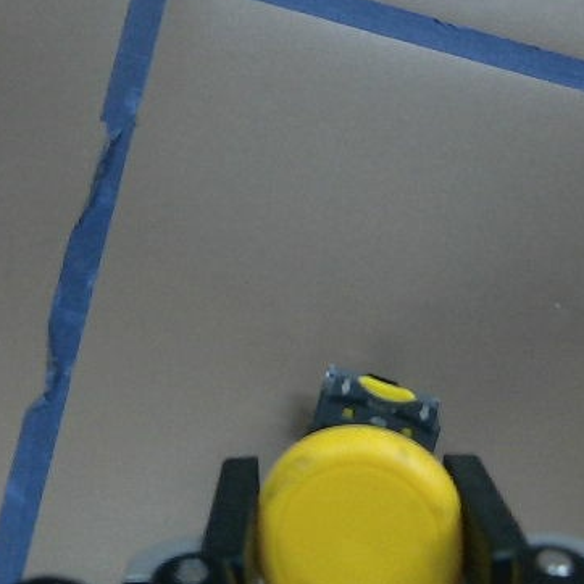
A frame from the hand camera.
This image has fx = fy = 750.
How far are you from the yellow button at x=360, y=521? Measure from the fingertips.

22 mm

